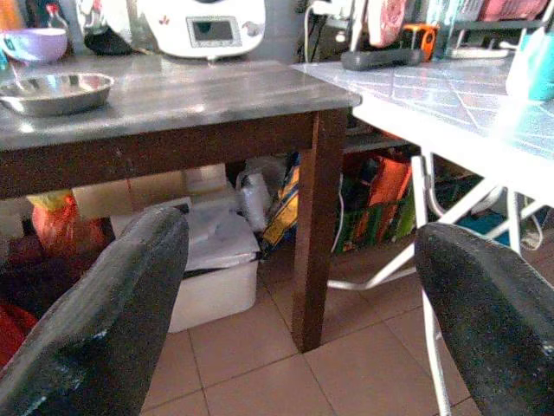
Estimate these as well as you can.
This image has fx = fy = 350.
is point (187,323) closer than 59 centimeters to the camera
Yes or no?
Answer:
No
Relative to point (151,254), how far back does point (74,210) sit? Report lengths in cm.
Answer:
93.5 centimeters
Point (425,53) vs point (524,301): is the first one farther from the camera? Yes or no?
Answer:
Yes
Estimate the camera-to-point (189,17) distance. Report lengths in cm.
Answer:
81.8 centimeters
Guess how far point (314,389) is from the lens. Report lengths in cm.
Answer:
89.1 centimeters
